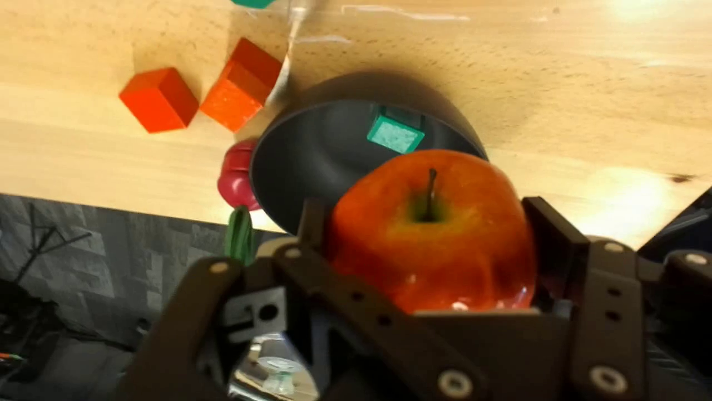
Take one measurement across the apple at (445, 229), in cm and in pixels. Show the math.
Actual size ≈ 6.8 cm
Edge pixels: (328, 234), (530, 227)
Size in the image = sqrt((530 - 328)^2 + (234 - 227)^2) = 202 px
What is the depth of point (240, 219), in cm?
31.7
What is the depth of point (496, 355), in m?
0.082
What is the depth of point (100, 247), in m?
2.423
